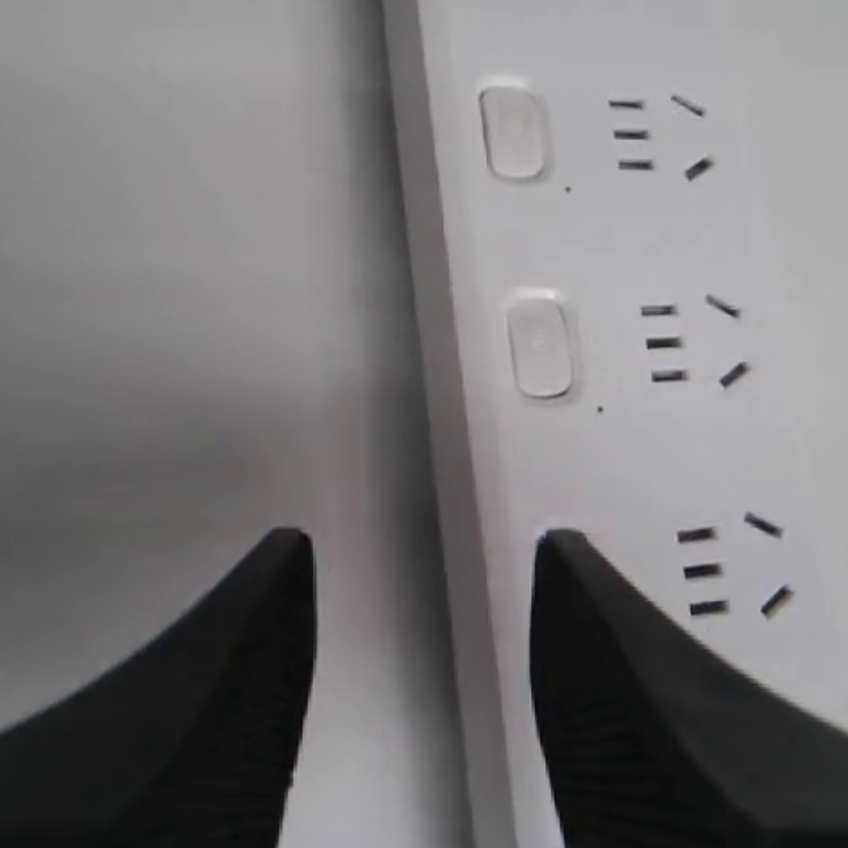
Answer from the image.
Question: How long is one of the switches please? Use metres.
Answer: 0.018 meters.

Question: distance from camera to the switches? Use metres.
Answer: 0.160 meters.

